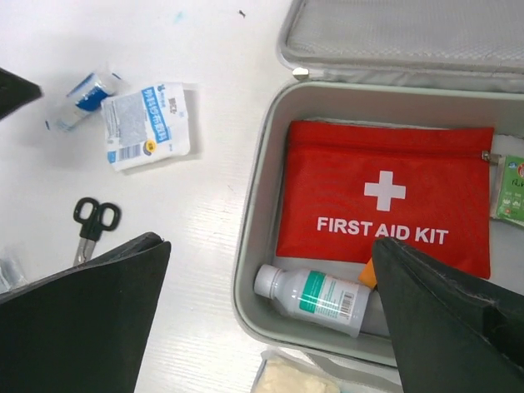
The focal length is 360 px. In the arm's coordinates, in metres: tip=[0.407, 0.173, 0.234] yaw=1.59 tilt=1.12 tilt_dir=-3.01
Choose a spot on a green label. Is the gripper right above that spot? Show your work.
Green label: at (316, 278)
Going straight down, the gripper lands at: (323, 265)
Offset right in the image ≈ -0.003 m
Offset up in the image ≈ -0.013 m
Image right, in the arm's axes = (cos(yaw), sin(yaw)) = (cos(1.59), sin(1.59)) = (-0.019, 1.000)
Image up, in the arm's axes = (-sin(yaw), cos(yaw)) = (-1.000, -0.019)
Move = offset right · image right + offset up · image up = -0.003 · (-0.019, 1.000) + (-0.013) · (-1.000, -0.019) = (0.013, -0.003) m
Goal = tip + move = (0.407, 0.173) + (0.013, -0.003) = (0.420, 0.170) m
Distance to move = √(0.013² + (-0.003)²) = 0.013 m
Lined up (within 0.02 m)? 0.013 < 0.02, so yes
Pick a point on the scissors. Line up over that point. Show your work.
Scissors: at (92, 222)
Going straight down, the gripper lands at: (323, 265)
Offset right in the image ≈ -0.270 m
Offset up in the image ≈ 0.051 m
Image right, in the arm's axes = (cos(yaw), sin(yaw)) = (cos(1.59), sin(1.59)) = (-0.019, 1.000)
Image up, in the arm's axes = (-sin(yaw), cos(yaw)) = (-1.000, -0.019)
Move = offset right · image right + offset up · image up = -0.270 · (-0.019, 1.000) + 0.051 · (-1.000, -0.019) = (-0.046, -0.271) m
Goal = tip + move = (0.407, 0.173) + (-0.046, -0.271) = (0.361, -0.098) m
Distance to move = √((-0.046)² + (-0.271)²) = 0.275 m
Lined up to begin with (within 0.02 m)? 0.275 ≥ 0.02, so no
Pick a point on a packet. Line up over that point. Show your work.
Packet: at (144, 114)
Going straight down, the gripper lands at: (323, 265)
Offset right in the image ≈ -0.203 m
Offset up in the image ≈ 0.174 m
Image right, in the arm's axes = (cos(yaw), sin(yaw)) = (cos(1.59), sin(1.59)) = (-0.019, 1.000)
Image up, in the arm's axes = (-sin(yaw), cos(yaw)) = (-1.000, -0.019)
Move = offset right · image right + offset up · image up = -0.203 · (-0.019, 1.000) + 0.174 · (-1.000, -0.019) = (-0.170, -0.206) m
Goal = tip + move = (0.407, 0.173) + (-0.170, -0.206) = (0.237, -0.033) m
Distance to move = √((-0.170)² + (-0.206)²) = 0.267 m
Lined up to begin with (within 0.02 m)? 0.267 ≥ 0.02, so no
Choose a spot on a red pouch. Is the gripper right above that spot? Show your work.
Red pouch: at (382, 182)
Going straight down, the gripper lands at: (323, 265)
Offset right in the image ≈ 0.058 m
Offset up in the image ≈ 0.072 m
Image right, in the arm's axes = (cos(yaw), sin(yaw)) = (cos(1.59), sin(1.59)) = (-0.019, 1.000)
Image up, in the arm's axes = (-sin(yaw), cos(yaw)) = (-1.000, -0.019)
Move = offset right · image right + offset up · image up = 0.058 · (-0.019, 1.000) + 0.072 · (-1.000, -0.019) = (-0.073, 0.057) m
Goal = tip + move = (0.407, 0.173) + (-0.073, 0.057) = (0.334, 0.230) m
Distance to move = √((-0.073)² + 0.057²) = 0.093 m
Lined up (within 0.02 m)? 0.093 ≥ 0.02, so no
